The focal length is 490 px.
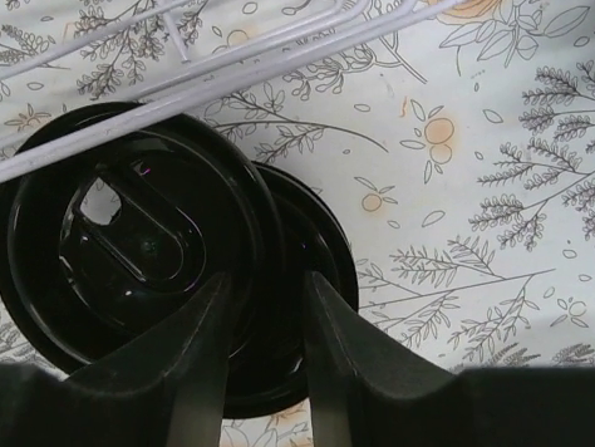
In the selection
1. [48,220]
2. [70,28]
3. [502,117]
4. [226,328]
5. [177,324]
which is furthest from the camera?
[502,117]

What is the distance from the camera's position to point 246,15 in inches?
7.85

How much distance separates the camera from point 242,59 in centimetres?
20.3

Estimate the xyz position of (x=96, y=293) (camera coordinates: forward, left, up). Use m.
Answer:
(0.160, 0.067, -0.023)

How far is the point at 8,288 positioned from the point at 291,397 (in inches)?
3.83

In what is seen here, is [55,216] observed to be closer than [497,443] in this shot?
No

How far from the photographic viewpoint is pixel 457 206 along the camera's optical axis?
22.7cm

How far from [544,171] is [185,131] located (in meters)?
0.168

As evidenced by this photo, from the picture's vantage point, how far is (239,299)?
0.154m

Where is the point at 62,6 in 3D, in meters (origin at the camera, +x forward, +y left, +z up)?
(0.192, 0.095, 0.087)

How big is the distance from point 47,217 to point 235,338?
0.071 metres

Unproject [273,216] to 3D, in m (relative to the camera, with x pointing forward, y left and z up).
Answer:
(0.147, 0.007, 0.002)

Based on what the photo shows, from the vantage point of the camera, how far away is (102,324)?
0.160 meters

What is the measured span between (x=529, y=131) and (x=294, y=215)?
0.418ft

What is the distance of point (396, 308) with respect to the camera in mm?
236

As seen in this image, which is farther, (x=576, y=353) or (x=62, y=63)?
(x=576, y=353)

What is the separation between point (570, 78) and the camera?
0.217 metres

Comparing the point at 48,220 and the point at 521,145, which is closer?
the point at 48,220

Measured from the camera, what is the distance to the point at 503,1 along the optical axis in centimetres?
20.7

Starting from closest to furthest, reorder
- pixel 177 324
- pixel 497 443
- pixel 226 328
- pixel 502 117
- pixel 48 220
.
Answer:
pixel 497 443
pixel 177 324
pixel 226 328
pixel 48 220
pixel 502 117

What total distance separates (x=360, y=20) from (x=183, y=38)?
73mm

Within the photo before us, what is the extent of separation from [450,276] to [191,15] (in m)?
0.163

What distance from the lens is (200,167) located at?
0.145m
